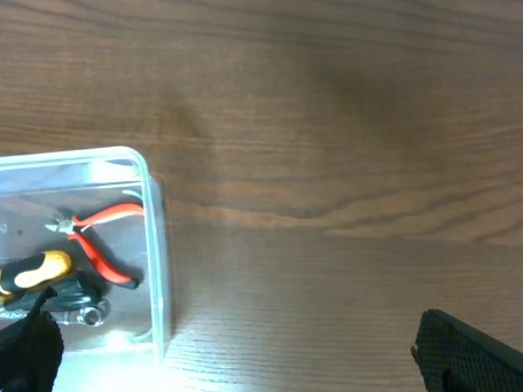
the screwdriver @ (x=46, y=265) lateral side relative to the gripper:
left
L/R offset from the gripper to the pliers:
left 16.1 cm
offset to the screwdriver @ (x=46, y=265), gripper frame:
left 16.8 cm, down 11.3 cm, forward 20.2 cm
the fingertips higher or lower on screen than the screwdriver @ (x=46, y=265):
lower
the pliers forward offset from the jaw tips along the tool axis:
25.2 cm
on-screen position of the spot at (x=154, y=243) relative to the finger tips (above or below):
above
